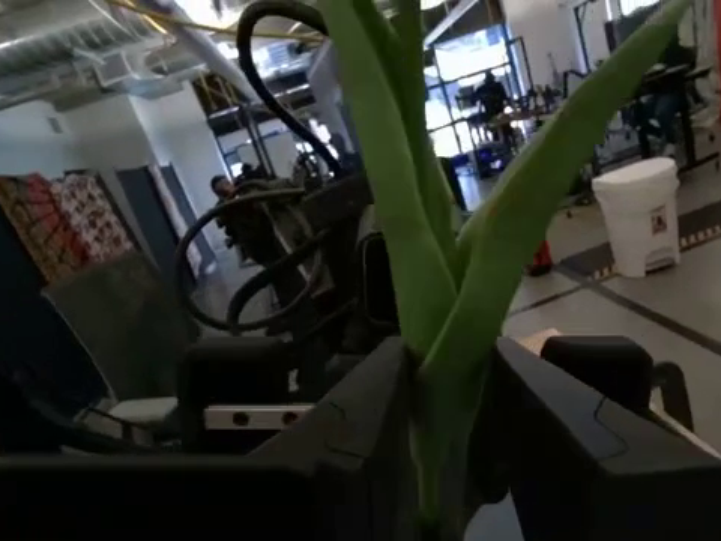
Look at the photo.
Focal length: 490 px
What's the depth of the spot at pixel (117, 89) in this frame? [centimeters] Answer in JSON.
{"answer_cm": 521.2}

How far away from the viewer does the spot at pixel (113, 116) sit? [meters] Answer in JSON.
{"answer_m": 5.249}

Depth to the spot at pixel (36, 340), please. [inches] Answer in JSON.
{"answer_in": 127.3}

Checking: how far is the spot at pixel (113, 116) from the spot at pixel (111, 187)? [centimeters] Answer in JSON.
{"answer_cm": 73.6}

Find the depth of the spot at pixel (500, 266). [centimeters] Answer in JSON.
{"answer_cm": 9.4}

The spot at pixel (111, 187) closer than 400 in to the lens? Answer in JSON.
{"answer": true}

